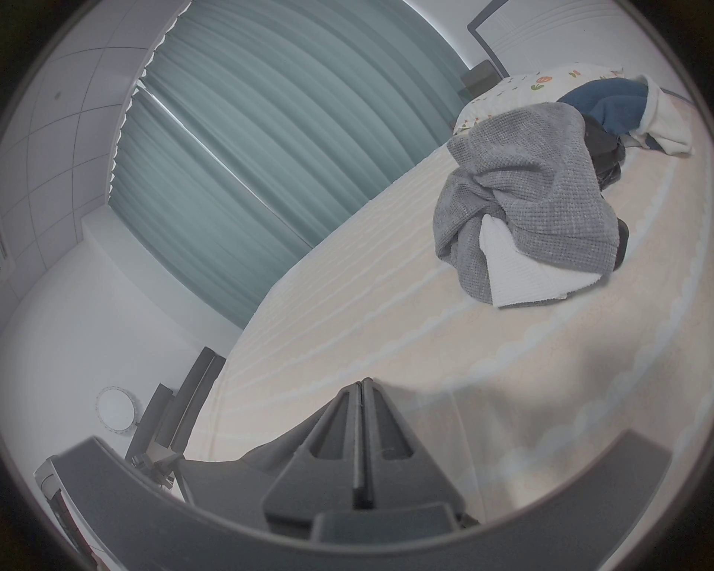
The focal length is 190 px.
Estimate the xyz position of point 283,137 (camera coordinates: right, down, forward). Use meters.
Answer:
(-0.481, -0.967, 1.022)

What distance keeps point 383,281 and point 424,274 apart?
0.09 m

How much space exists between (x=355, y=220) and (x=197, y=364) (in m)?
2.20

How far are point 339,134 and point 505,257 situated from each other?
1.30m

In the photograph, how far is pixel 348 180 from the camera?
118.4 centimetres

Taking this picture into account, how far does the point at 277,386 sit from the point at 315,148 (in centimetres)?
130.9

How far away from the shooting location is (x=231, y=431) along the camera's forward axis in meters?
0.35

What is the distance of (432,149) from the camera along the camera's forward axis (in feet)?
3.42

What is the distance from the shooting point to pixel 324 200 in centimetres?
126.7

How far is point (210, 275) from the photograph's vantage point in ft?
5.72

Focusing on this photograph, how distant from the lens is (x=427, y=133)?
98.9 cm

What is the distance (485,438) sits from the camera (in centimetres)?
9.9

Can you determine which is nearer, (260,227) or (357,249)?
(357,249)

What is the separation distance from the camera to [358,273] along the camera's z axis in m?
0.45

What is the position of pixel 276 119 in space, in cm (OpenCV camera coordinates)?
(-52.2, -107.5, 94.8)

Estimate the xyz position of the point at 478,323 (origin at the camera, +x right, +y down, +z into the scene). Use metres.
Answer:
(0.119, 0.037, 0.166)

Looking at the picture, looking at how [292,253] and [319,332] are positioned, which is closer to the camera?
[319,332]

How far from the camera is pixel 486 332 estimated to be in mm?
155

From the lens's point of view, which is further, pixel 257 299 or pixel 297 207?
pixel 257 299

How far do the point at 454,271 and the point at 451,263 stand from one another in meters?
0.01

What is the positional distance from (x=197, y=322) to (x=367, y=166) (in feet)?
7.79

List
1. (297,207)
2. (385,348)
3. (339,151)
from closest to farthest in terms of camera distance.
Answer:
(385,348), (339,151), (297,207)

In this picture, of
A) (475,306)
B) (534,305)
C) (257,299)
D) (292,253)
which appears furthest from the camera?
(257,299)
